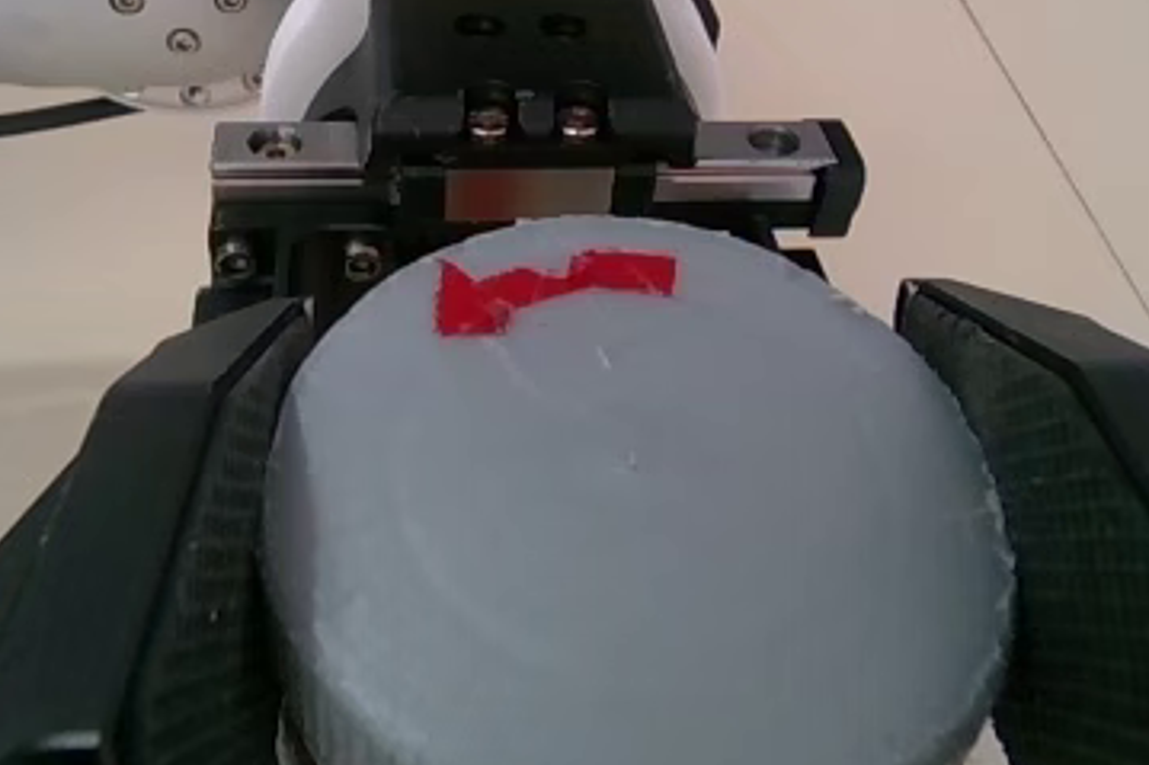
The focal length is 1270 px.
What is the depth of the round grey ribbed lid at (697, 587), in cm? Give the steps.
Actual span ≈ 4.5 cm
Opposite edges: (267, 516), (1003, 638)
Span in pixels = √((1003 - 267)² + (638 - 516)²) = 746 px
Distance = focal length × actual span / span in pixels = 1270 × 4.5 / 746 = 7.7 cm
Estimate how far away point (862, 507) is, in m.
0.08
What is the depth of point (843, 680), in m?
0.07
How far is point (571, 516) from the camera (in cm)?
7.7
